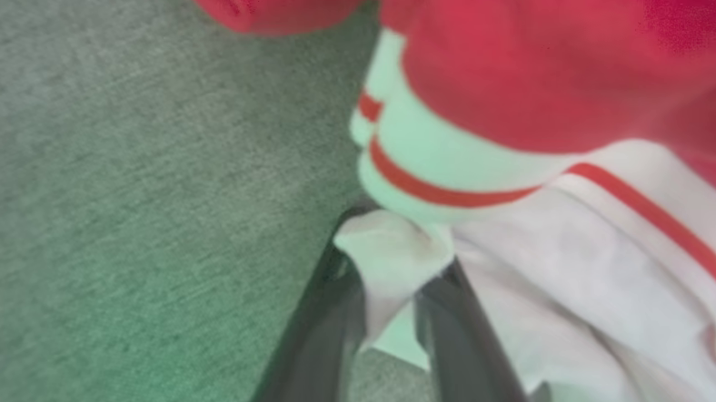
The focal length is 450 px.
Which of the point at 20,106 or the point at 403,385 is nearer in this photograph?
the point at 20,106

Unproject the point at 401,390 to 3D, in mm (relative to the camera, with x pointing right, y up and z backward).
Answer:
(11, -46, -114)

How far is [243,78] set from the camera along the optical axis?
9.1cm

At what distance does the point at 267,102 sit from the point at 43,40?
0.145 feet

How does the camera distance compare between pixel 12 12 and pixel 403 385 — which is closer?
pixel 12 12

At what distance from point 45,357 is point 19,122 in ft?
0.16

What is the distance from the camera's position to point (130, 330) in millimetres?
99

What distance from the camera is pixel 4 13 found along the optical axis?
0.09m

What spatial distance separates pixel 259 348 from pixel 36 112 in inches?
2.57

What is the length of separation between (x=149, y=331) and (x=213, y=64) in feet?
0.19

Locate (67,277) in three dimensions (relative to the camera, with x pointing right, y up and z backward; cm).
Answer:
(-5.8, -1.5, -9.5)

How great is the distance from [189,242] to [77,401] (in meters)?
0.04

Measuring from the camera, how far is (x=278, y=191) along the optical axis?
0.314 ft

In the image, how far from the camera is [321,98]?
9.3 centimetres

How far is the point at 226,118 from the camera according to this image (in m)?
0.09

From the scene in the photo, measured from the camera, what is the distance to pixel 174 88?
9.0 cm

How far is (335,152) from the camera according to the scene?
95mm

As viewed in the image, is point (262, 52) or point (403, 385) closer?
point (262, 52)

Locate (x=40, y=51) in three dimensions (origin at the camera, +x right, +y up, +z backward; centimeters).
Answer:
(-6.2, 2.9, -8.7)

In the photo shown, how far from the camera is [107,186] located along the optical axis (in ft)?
0.30

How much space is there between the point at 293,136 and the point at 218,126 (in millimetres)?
15
